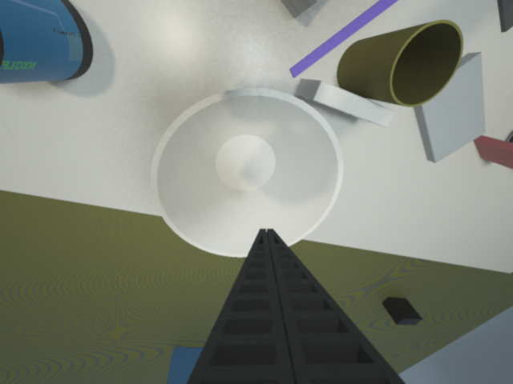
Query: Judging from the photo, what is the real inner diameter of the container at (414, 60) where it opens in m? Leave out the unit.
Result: 0.05
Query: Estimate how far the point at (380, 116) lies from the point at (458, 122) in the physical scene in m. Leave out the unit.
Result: 0.14
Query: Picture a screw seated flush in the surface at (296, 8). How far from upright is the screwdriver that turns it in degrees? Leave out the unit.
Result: 90
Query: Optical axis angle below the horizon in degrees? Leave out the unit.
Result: 57
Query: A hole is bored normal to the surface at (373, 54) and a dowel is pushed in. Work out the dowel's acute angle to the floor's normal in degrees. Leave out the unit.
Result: 89
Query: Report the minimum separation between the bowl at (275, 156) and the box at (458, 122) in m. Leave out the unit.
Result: 0.13
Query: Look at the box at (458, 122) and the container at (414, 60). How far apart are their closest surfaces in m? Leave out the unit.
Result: 0.05
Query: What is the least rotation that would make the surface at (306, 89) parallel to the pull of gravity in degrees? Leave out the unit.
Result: 0
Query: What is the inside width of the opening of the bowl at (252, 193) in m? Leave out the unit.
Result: 0.17
